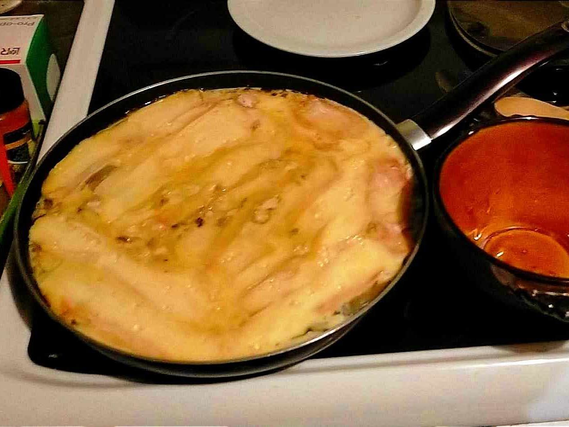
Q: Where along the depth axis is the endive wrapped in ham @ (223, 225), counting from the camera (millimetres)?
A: about 623 millimetres
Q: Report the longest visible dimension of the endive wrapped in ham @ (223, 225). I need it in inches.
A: about 10.0 inches
